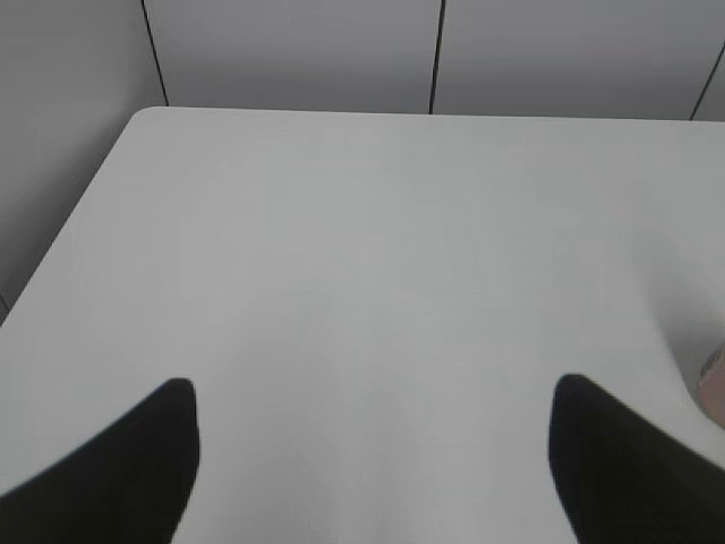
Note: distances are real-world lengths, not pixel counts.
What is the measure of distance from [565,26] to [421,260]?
39.7 centimetres

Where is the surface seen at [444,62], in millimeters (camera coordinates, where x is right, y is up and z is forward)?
(103, 252, 726)

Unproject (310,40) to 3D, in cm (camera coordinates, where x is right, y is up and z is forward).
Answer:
(-6.9, 27.3, 70.4)

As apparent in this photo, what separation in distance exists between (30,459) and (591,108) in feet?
2.425

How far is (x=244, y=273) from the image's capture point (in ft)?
1.590

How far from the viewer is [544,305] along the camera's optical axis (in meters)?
0.474

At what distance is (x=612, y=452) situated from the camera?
9.0 centimetres

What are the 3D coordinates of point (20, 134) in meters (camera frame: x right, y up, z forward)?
(-0.310, 0.110, 0.506)

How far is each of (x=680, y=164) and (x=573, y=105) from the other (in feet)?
0.554

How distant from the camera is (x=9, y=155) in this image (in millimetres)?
494

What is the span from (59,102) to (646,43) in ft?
2.231

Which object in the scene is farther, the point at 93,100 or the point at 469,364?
the point at 93,100

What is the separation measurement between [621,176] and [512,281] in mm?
238

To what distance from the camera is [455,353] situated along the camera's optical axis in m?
0.431

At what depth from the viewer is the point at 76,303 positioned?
449 mm

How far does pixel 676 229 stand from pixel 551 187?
128 mm

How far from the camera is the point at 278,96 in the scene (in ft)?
2.465

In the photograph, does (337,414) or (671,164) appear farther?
(671,164)

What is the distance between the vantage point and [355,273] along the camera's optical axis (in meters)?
0.491

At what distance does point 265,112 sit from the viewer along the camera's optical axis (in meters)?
0.706

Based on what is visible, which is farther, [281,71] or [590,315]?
[281,71]
